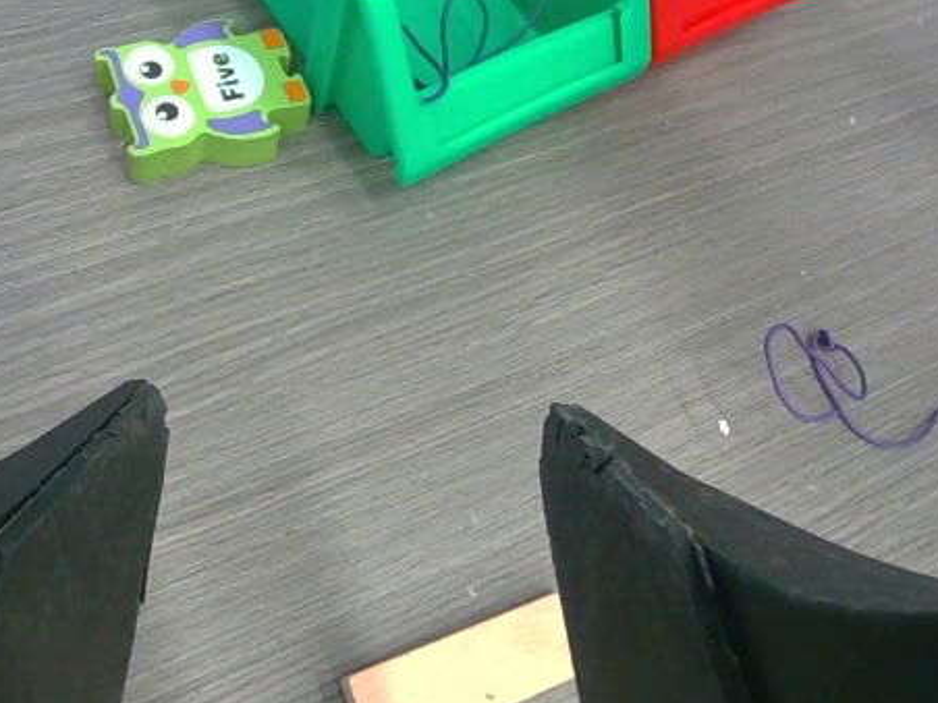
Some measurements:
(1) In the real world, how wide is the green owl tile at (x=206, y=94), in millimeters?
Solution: Close to 69mm.
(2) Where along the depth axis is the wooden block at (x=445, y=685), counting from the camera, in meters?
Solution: About 0.256m from the camera.
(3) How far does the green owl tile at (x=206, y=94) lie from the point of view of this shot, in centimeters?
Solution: Estimated at 32.0cm.
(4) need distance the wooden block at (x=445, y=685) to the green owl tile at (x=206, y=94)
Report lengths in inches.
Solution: About 8.3in.
